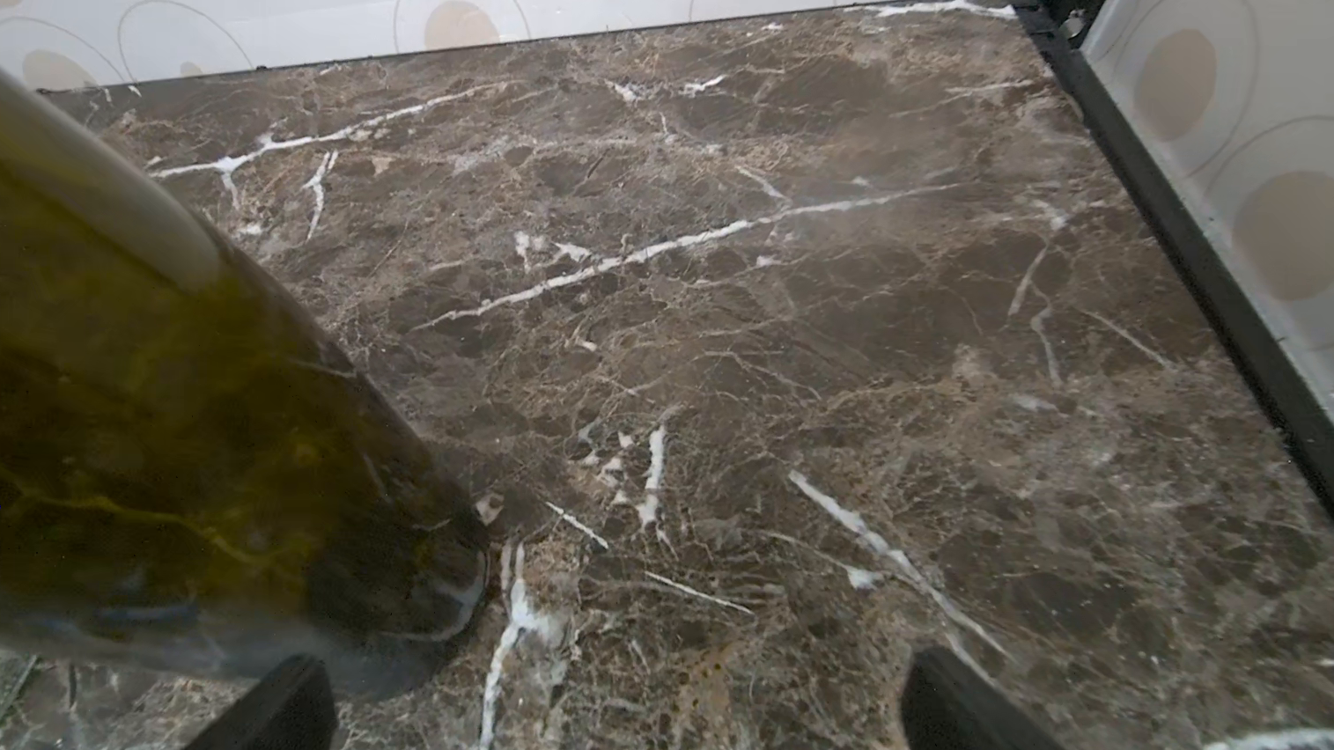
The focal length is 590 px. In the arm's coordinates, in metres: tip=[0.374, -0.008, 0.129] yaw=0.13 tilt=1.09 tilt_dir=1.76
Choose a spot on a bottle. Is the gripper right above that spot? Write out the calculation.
Bottle: at (95, 460)
Where the gripper would land: (662, 740)
Error right in the image ≈ -0.073 m
Error up in the image ≈ 0.023 m
Image right, in the arm's axes = (cos(yaw), sin(yaw)) = (cos(0.13), sin(0.13)) = (0.992, 0.130)
Image up, in the arm's axes = (-sin(yaw), cos(yaw)) = (-0.130, 0.992)
Move = error right × image right + error up × image up = -0.073 × (0.992, 0.130) + 0.023 × (-0.130, 0.992) = (-0.075, 0.013) m
Goal = tip + move = (0.374, -0.008) + (-0.075, 0.013) = (0.299, 0.005) m
Distance to move = √((-0.075)² + 0.013²) = 0.076 m
Lined up (within 0.02 m)? 0.076 ≥ 0.02, so no
